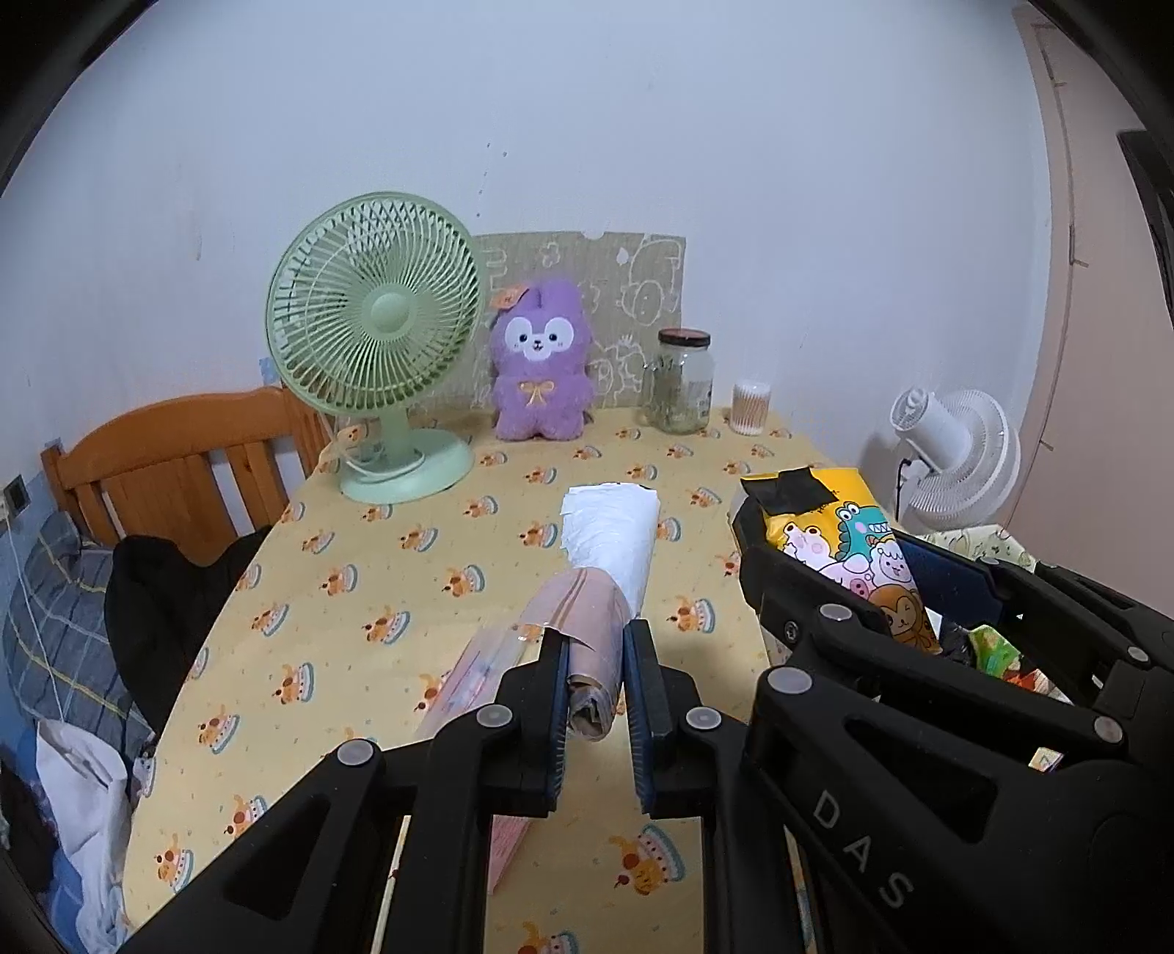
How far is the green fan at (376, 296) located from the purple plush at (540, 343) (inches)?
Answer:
10.3
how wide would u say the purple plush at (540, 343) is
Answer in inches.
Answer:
4.8
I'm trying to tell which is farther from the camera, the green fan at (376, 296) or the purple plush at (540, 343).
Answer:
purple plush
